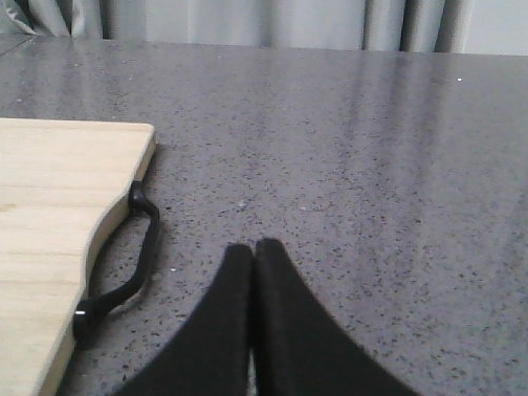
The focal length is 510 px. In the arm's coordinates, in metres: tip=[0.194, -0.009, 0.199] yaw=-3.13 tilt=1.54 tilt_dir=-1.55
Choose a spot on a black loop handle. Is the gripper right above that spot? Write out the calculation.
Black loop handle: pixel (91, 310)
Where the gripper would land: below the picture
Gap right in the picture ≈ -0.068 m
Gap up in the picture ≈ 0.072 m
Picture right, in the arm's axes = (cos(yaw), sin(yaw)) = (cos(-3.13), sin(-3.13)) = (-1.000, -0.012)
Picture up, in the arm's axes = (-sin(yaw), cos(yaw)) = (0.012, -1.000)
Move = gap right · picture right + gap up · picture up = -0.068 · (-1.000, -0.012) + 0.072 · (0.012, -1.000) = (0.069, -0.071) m
New position = tip + move = (0.194, -0.009) + (0.069, -0.071) = (0.263, -0.080) m
Distance to move = √(0.069² + (-0.071)²) = 0.099 m
Lined up (within 0.02 m)? 0.099 ≥ 0.02, so no
